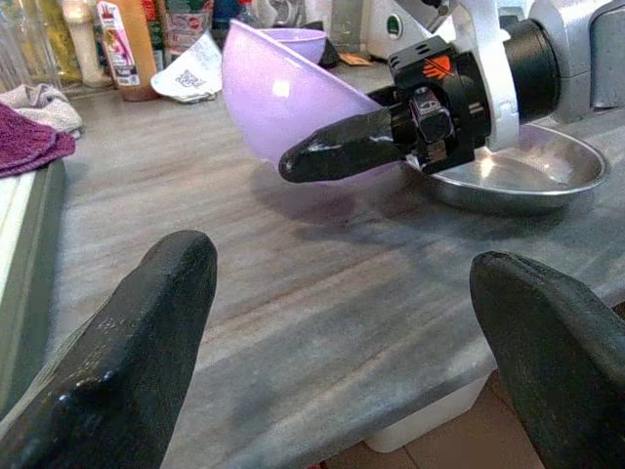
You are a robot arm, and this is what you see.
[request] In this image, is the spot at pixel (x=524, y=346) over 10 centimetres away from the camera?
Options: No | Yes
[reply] No
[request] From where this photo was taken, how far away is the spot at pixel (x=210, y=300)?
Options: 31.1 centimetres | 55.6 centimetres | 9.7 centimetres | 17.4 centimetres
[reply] 9.7 centimetres
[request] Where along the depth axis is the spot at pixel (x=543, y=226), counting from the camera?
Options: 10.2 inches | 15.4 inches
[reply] 10.2 inches
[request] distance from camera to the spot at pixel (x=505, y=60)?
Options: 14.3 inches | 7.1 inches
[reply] 7.1 inches
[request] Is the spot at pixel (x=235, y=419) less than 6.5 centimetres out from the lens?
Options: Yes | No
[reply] No
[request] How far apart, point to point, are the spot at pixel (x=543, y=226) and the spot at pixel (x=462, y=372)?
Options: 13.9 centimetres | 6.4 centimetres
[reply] 13.9 centimetres
